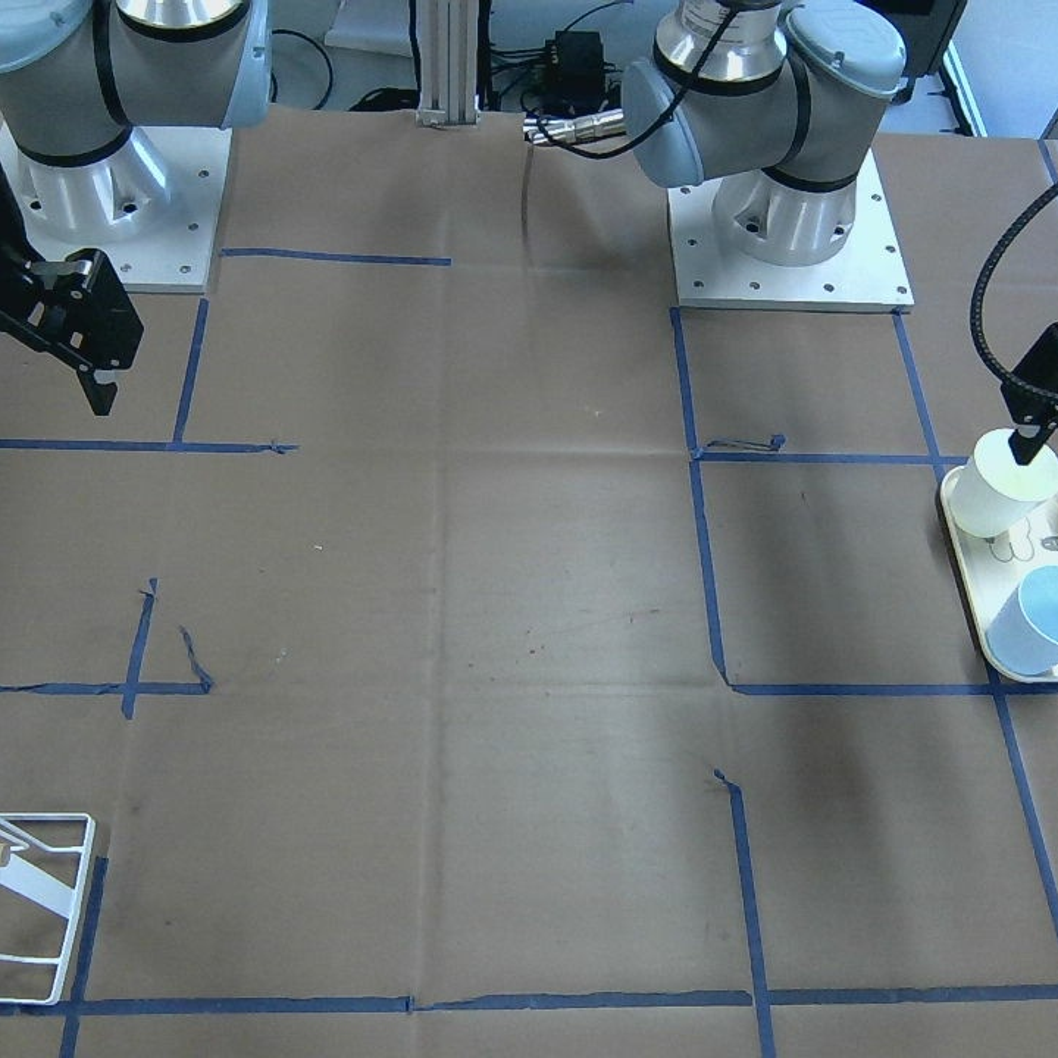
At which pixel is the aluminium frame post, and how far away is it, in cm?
(447, 30), 108.8 cm
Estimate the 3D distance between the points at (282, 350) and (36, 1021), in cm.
62.0
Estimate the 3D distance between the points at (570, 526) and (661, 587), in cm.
10.0
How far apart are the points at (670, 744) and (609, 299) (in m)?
0.487
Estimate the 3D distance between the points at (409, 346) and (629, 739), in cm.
45.5
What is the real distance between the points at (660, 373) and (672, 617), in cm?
27.1
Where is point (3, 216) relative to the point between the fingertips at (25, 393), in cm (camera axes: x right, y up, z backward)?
4.6, 6.3, 11.5
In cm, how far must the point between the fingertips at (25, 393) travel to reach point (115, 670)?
33.7
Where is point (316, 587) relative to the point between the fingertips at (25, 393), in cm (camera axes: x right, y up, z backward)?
10.0, -12.5, -32.2
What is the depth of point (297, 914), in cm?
76.2
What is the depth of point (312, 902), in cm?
76.7
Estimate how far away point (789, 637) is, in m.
0.898
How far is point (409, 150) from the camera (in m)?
1.167
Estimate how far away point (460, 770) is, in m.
0.821
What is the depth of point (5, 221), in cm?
46.5
